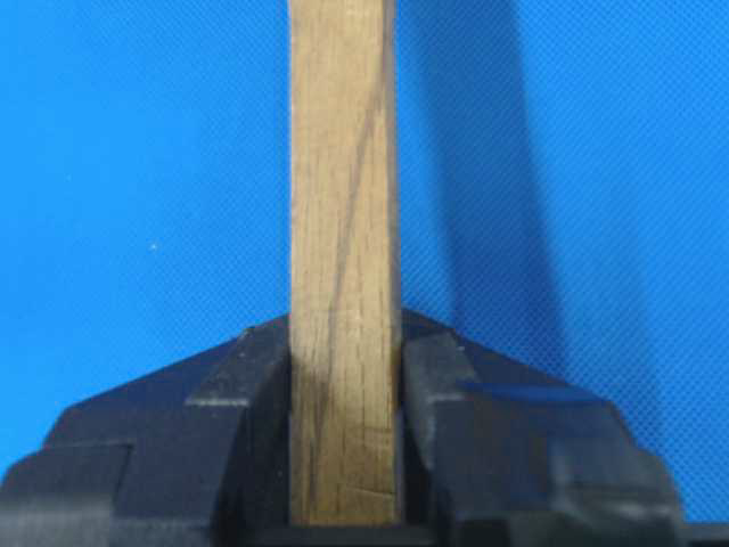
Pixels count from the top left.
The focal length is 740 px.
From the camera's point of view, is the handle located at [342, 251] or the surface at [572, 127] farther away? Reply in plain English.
the surface at [572, 127]
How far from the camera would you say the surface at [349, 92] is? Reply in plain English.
Close to 0.113 m.
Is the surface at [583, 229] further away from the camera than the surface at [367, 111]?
Yes
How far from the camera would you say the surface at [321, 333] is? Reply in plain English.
The surface at [321, 333] sits about 0.111 m away.
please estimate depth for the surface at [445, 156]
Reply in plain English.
The depth is 0.143 m.
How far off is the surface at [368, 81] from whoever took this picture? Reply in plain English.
About 0.113 m.
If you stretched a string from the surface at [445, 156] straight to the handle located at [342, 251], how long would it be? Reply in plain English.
Approximately 0.042 m.
